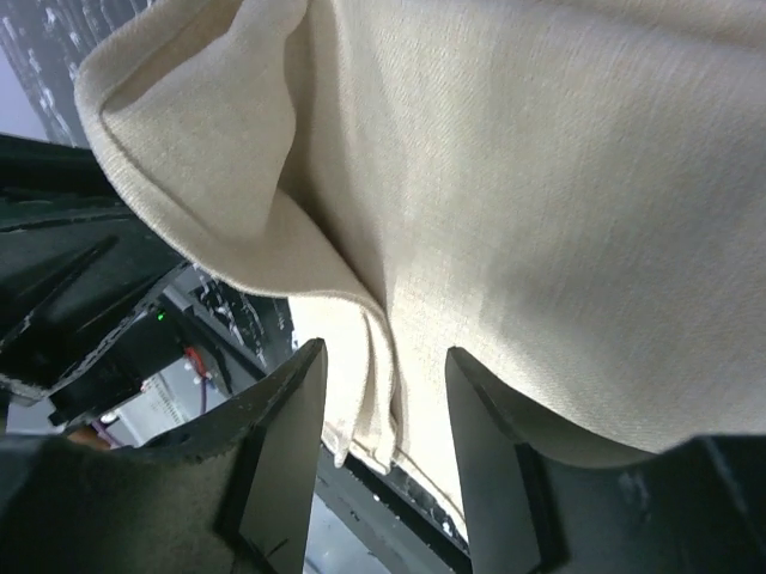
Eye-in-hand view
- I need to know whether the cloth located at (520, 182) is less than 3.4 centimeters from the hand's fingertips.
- No.
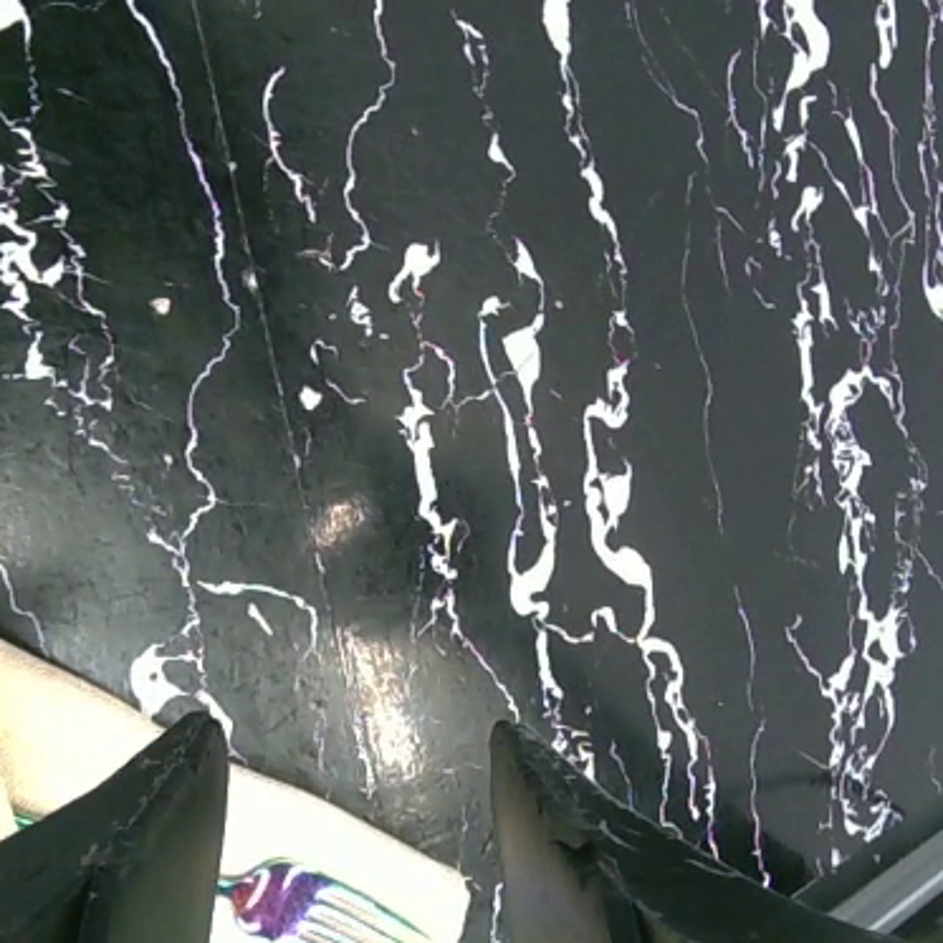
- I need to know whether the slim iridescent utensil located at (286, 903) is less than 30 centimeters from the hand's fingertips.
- Yes.
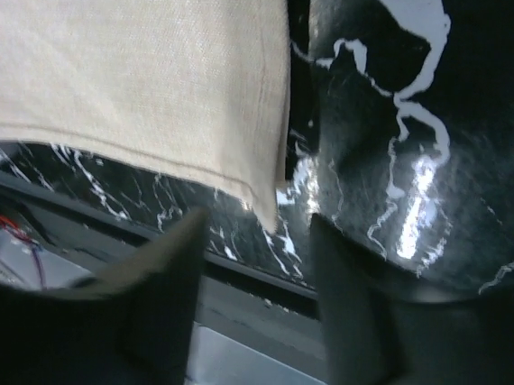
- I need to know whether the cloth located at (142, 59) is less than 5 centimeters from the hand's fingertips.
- No.
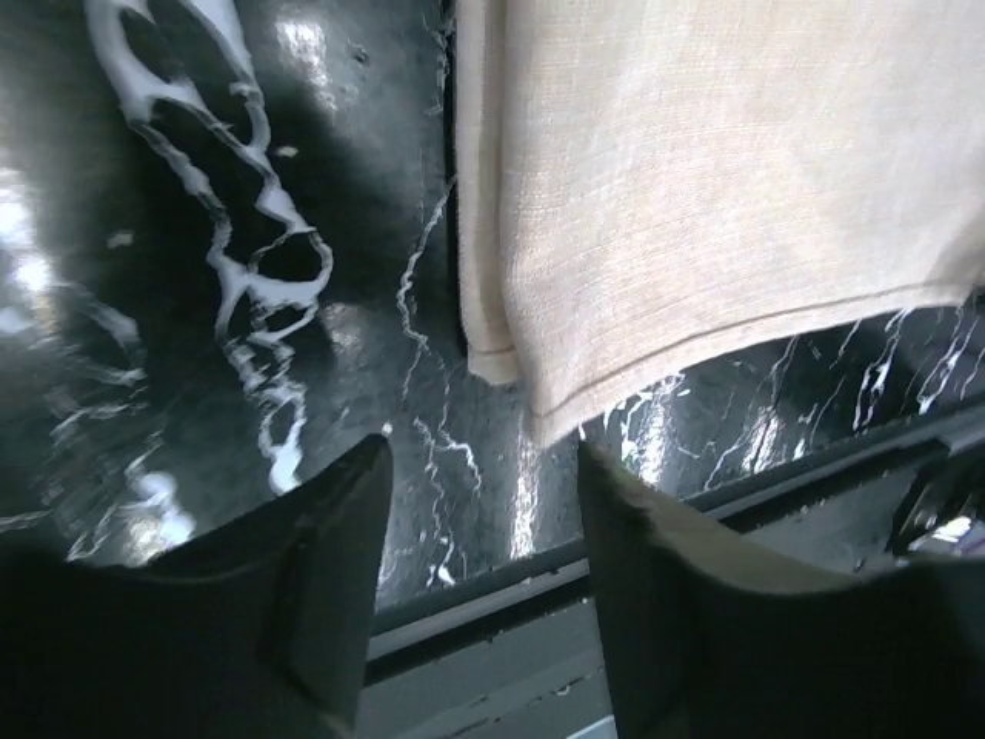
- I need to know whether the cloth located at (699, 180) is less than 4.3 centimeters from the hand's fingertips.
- No.
